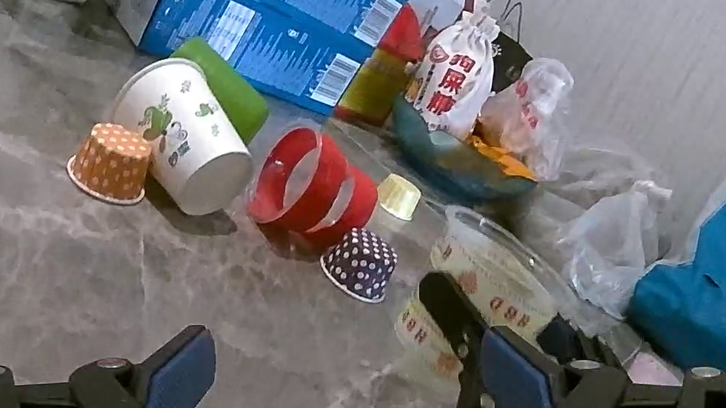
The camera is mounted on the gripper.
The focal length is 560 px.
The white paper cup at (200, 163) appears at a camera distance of 29.5 centimetres.
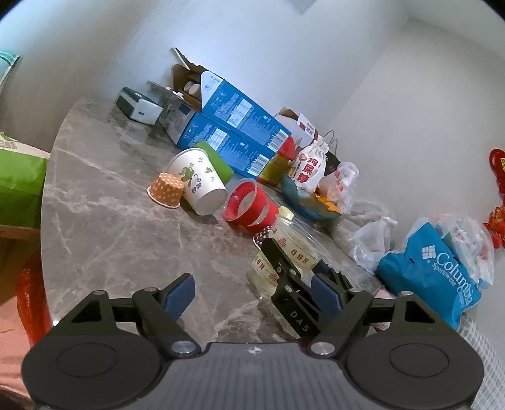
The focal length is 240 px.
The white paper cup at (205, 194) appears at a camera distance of 29.4 centimetres.
